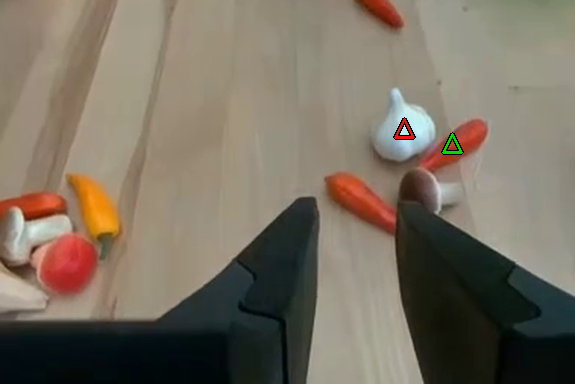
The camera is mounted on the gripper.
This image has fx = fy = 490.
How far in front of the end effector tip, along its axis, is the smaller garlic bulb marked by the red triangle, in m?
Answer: ~0.165 metres.
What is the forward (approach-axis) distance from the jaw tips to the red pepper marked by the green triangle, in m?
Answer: ~0.172 metres.
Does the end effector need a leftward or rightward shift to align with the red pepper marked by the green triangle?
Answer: Right.
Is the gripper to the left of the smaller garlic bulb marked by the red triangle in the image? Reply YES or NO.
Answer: YES.
